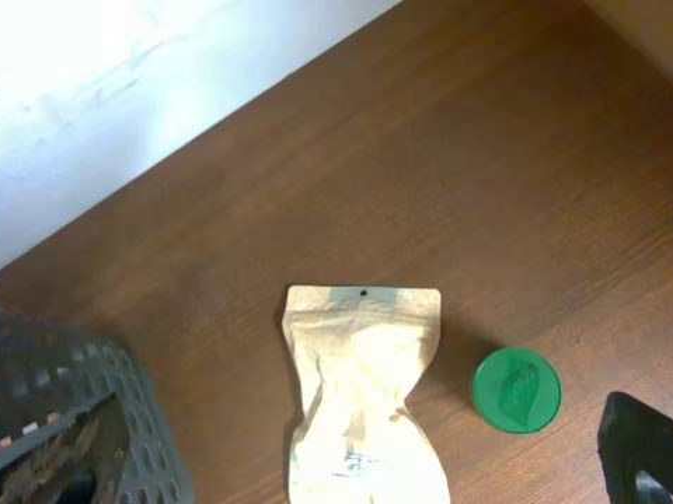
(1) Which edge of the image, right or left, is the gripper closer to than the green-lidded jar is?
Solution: Left.
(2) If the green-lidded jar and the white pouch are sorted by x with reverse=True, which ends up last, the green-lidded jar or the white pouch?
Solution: The white pouch.
